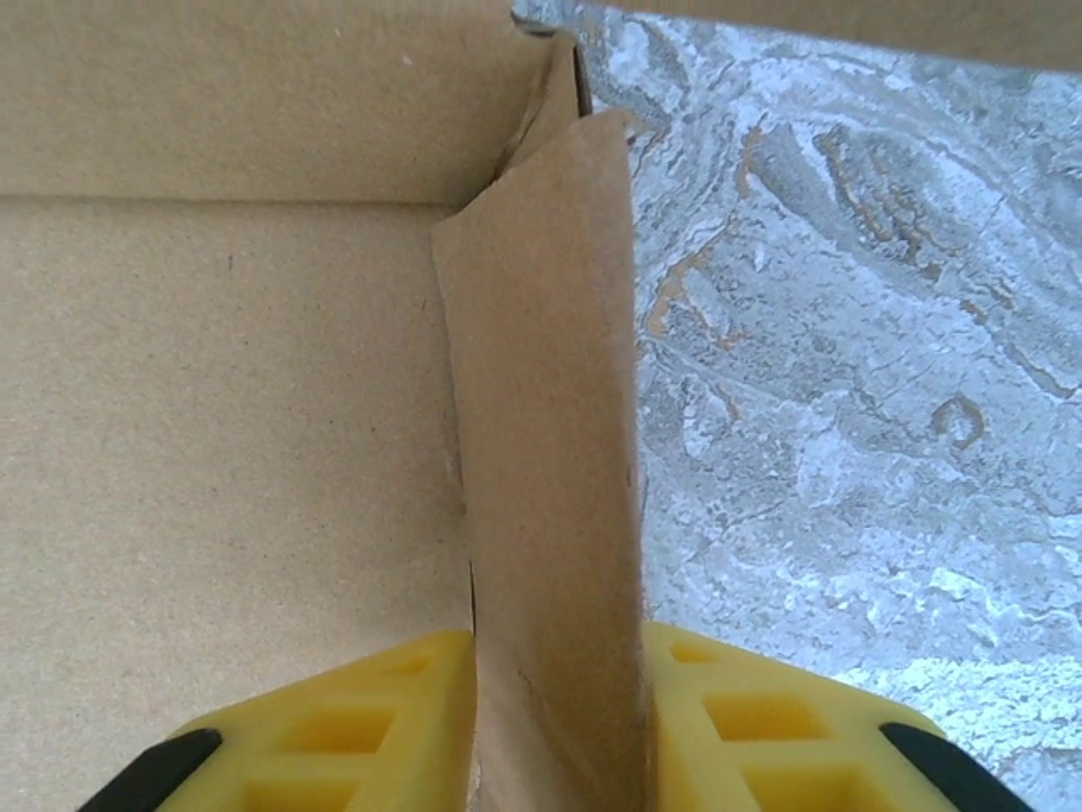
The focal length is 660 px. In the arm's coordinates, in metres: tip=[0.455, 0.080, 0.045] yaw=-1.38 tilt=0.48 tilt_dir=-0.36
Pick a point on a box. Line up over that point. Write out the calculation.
Box: at (316, 237)
Going straight down, the gripper lands at: (550, 656)
Error right in the image: about -0.032 m
Error up in the image: about 0.062 m
Image right, in the arm's axes = (cos(yaw), sin(yaw)) = (cos(-1.38), sin(-1.38)) = (0.190, -0.982)
Image up, in the arm's axes = (-sin(yaw), cos(yaw)) = (0.982, 0.190)
Move = error right * image right + error up * image up = -0.032 * (0.190, -0.982) + 0.062 * (0.982, 0.190) = (0.055, 0.043) m
Target = tip + move = (0.455, 0.080) + (0.055, 0.043) = (0.510, 0.123) m
Length of the move = sqrt(0.055^2 + 0.043^2) = 0.070 m
Lined up before moving (within 0.02 m)? 0.070 >= 0.02, so no
